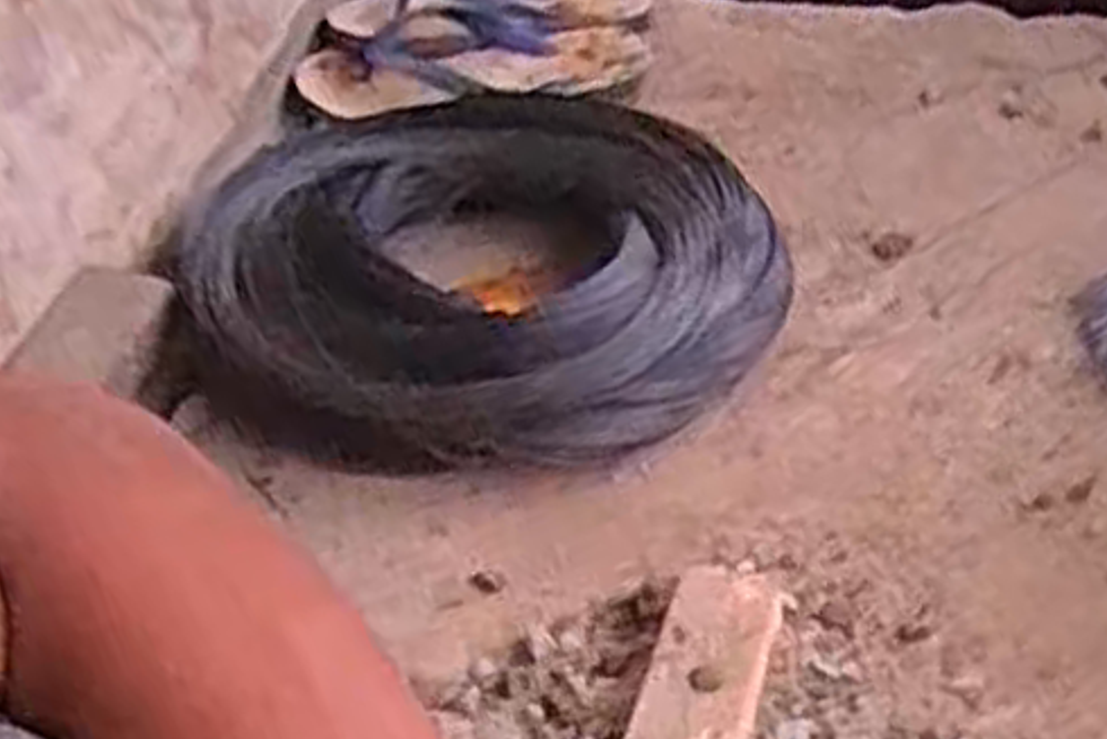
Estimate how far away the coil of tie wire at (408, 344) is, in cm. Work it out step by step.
Edge pixels: (171, 282), (793, 282)
Physical span ≈ 40.8 cm
Span in pixels = 793 − 171 = 622 px
Focal length ≈ 1550 px
Depth = focal length × physical span / span in pixels = 1550 × 40.8 / 622 = 101.7 cm
